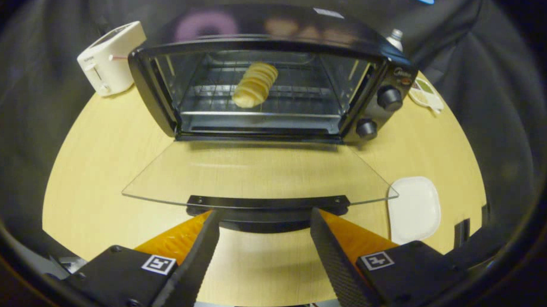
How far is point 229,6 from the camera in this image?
0.744 ft

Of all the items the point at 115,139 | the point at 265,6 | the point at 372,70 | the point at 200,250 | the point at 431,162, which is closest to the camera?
the point at 200,250

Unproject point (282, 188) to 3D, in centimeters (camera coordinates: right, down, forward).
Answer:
(1.3, 5.7, 27.8)

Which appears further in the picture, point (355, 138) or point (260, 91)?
point (355, 138)

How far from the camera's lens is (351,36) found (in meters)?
0.180

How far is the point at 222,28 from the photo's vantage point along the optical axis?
16.1cm

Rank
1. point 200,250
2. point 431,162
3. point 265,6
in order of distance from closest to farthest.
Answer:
point 200,250
point 265,6
point 431,162

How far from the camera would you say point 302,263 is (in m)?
0.210

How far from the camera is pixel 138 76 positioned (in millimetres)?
162

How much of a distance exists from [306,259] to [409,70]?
0.297 m

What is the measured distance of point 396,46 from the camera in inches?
12.71

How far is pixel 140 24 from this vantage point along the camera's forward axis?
32.1cm

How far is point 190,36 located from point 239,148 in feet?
0.676

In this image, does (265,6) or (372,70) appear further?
(265,6)

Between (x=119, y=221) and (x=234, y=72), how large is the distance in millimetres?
366

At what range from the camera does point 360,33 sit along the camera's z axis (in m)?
0.192

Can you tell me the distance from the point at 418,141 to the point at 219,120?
0.419m

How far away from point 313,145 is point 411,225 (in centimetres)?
23.9

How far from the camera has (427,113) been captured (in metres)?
0.412

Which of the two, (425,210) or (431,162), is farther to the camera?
(431,162)

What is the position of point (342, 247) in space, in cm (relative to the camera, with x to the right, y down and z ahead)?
(3.8, 6.0, 9.2)

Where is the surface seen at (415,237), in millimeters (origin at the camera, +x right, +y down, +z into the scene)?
(233, 164, 227)

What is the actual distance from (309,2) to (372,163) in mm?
591
